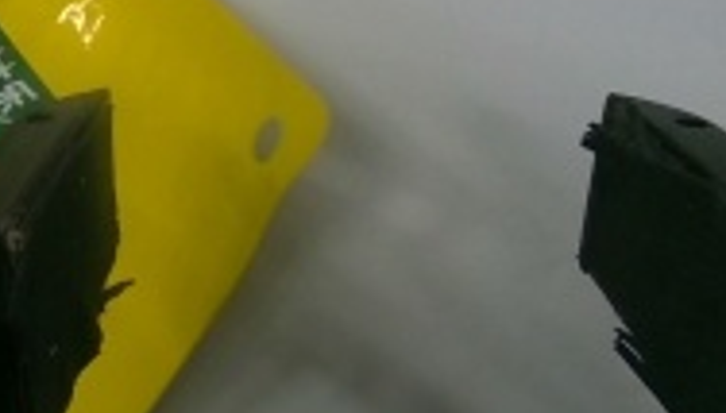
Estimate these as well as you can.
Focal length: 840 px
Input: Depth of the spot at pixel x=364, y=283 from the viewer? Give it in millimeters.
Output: 154 mm
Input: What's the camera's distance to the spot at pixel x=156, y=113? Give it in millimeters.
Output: 157 mm
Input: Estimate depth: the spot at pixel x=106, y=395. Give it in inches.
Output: 5.5 in
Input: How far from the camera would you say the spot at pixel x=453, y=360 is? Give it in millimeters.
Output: 148 mm
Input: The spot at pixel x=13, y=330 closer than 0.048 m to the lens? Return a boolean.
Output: false
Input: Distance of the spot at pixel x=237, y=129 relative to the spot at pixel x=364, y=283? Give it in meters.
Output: 0.036 m
